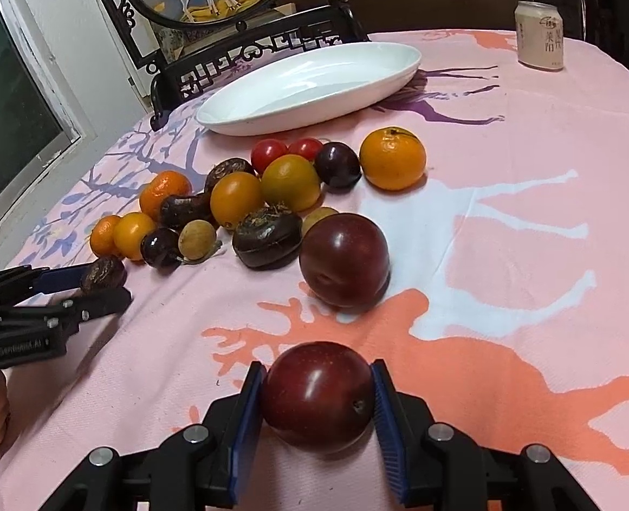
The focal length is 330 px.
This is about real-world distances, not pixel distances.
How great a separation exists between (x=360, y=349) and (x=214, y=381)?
67mm

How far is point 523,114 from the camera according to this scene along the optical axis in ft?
0.740

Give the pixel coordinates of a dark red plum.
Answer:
[317,401]

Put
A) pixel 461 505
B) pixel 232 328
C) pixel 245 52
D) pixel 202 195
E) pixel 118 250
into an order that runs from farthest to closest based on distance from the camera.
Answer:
pixel 245 52 > pixel 118 250 > pixel 202 195 > pixel 232 328 > pixel 461 505

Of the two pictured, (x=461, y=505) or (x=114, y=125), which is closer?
(x=461, y=505)

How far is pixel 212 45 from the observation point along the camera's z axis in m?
0.479

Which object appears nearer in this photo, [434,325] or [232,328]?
[434,325]

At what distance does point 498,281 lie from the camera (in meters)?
0.134

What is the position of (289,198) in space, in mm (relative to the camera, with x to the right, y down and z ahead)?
(-15, -34, 194)

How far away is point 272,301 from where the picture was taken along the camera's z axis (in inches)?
6.49

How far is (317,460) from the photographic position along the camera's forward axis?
104 mm

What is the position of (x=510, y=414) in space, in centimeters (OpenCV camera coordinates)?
(7.0, 5.5, 9.4)

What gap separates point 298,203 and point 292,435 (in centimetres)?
13.6

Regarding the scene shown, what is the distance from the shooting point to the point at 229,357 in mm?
146

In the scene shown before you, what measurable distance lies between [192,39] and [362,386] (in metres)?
1.791

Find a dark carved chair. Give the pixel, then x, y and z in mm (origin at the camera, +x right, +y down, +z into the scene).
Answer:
(259, 57), at (-96, -351, 508)

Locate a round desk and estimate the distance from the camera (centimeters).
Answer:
(568, 269), 12.3 centimeters

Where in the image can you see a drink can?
(539,35)

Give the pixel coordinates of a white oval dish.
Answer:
[314,90]

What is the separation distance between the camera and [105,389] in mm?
149

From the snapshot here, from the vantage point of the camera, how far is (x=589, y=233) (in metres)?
0.131

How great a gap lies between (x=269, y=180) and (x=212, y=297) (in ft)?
0.249
